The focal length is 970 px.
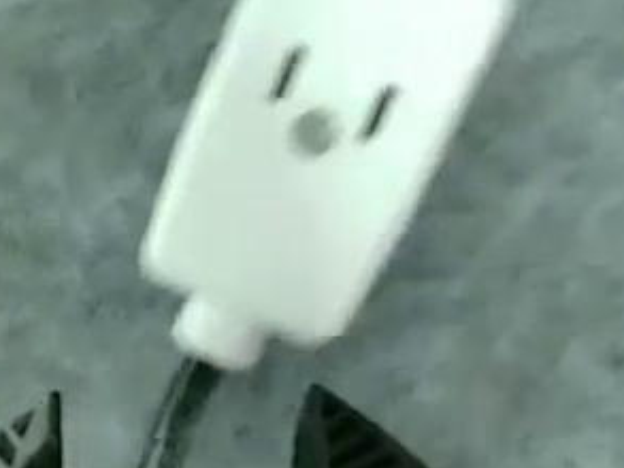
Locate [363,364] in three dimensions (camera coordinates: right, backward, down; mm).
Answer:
(7, -130, 17)

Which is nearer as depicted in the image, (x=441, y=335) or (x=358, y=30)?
(x=358, y=30)

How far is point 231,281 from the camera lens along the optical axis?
112 millimetres

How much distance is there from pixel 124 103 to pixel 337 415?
0.048 meters

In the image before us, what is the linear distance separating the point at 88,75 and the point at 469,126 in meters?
0.049

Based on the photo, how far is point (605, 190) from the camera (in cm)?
13.1

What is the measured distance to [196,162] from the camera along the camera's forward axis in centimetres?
11.0

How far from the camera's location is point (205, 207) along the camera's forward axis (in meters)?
0.111

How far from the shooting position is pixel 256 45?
0.355 feet

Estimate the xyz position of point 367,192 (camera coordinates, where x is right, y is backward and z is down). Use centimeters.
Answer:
(0.6, -11.0, -0.5)

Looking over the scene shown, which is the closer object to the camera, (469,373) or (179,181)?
(179,181)

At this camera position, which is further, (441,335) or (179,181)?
(441,335)

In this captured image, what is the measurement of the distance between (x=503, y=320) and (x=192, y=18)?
0.056 m

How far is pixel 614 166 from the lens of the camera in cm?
13.0

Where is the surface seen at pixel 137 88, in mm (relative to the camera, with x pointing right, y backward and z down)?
(-22, -124, -19)

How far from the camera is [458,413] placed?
0.132 meters

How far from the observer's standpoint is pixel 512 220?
0.427 ft

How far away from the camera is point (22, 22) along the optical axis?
122 millimetres

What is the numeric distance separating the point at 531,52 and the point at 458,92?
2.3 centimetres
